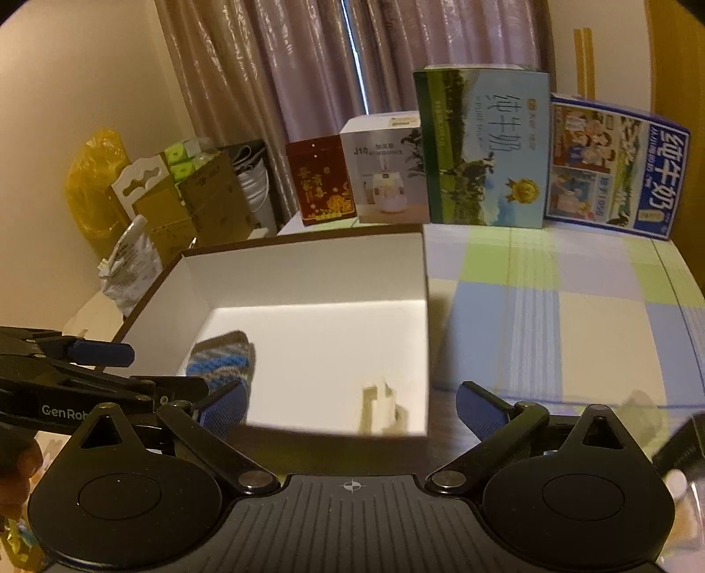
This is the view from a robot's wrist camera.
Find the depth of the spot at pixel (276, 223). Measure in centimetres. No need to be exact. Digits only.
175
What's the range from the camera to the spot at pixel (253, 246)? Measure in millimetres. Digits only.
402
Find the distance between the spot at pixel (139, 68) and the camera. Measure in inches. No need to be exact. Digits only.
45
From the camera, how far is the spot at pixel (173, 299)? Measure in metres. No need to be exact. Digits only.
0.41
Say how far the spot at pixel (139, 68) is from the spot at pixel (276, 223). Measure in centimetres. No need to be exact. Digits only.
125
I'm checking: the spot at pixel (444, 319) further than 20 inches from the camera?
No.
